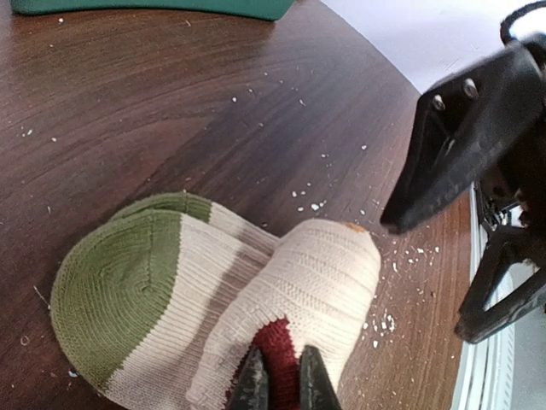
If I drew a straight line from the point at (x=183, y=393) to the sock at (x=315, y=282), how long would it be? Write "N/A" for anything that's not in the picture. Roughly 2.4 in.
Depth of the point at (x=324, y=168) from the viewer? Roughly 7.2 in.
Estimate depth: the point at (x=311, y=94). Roughly 8.6 in.
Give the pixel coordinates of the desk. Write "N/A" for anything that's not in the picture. (x=170, y=103)
